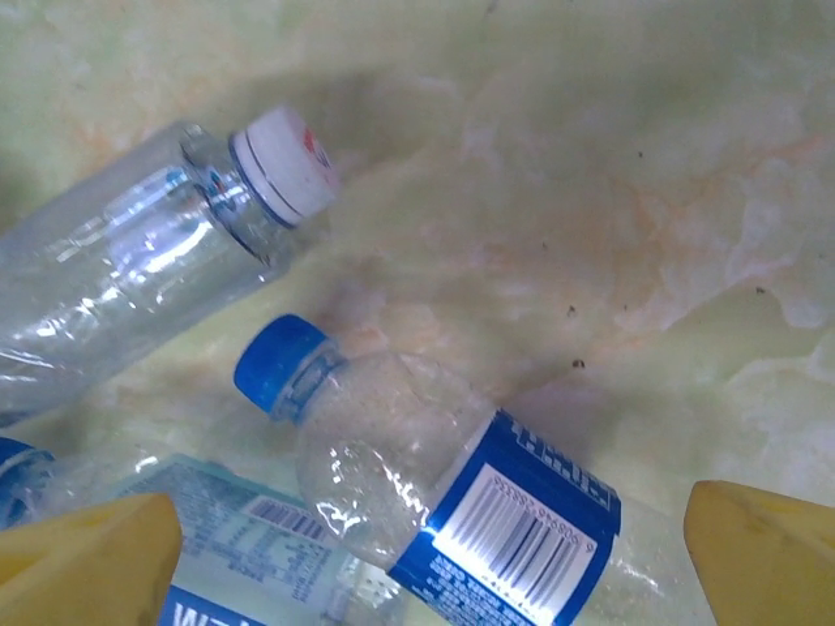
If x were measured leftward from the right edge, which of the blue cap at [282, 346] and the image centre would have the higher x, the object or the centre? the object
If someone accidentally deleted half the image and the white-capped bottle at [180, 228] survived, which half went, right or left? right
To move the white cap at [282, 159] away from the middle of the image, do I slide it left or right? left
